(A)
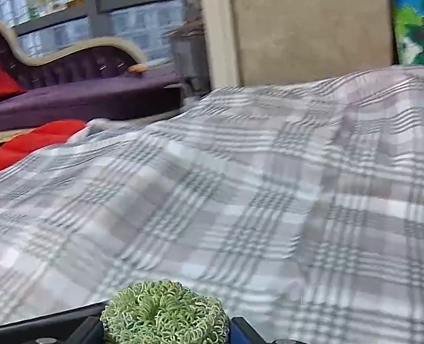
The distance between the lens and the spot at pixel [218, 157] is 0.503 m.
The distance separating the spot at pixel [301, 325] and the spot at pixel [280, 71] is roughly 0.616 m.
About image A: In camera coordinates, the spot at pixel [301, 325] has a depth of 0.258 m.
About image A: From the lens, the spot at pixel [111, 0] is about 1.859 m away.
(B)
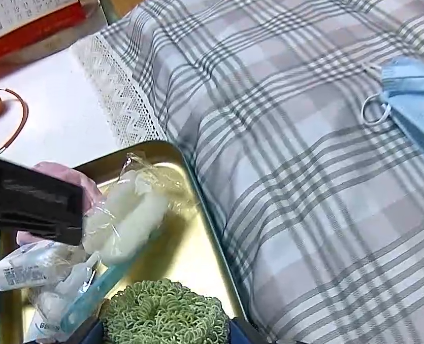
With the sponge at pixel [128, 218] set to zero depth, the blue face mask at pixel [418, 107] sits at -0.052 m.
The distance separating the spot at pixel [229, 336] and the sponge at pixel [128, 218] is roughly 0.197 m.
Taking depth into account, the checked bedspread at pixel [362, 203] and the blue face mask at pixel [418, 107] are 0.087 m apart.
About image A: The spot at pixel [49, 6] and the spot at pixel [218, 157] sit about 2.005 m from each other.
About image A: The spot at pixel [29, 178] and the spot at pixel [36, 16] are 1.892 m apart.
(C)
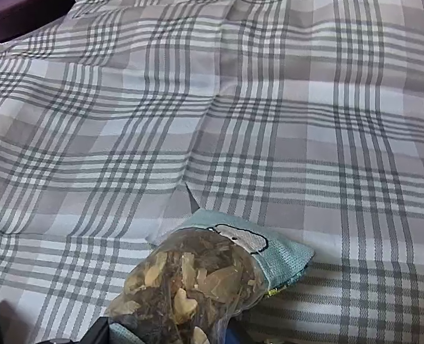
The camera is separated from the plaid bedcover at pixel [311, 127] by 0.305 m.
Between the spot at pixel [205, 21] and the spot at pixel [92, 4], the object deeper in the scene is the spot at pixel [92, 4].
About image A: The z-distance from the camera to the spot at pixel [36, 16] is 2.008 m.
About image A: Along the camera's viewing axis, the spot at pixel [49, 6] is 1.968 m out.
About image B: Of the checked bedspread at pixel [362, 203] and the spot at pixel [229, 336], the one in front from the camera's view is the spot at pixel [229, 336].
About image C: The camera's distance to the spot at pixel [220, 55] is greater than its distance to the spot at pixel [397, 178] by 0.105 m.
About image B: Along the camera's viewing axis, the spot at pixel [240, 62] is 0.355 m out.
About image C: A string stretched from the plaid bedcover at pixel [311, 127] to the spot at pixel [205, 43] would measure 0.133 m.
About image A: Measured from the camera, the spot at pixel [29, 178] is 0.575 m away.
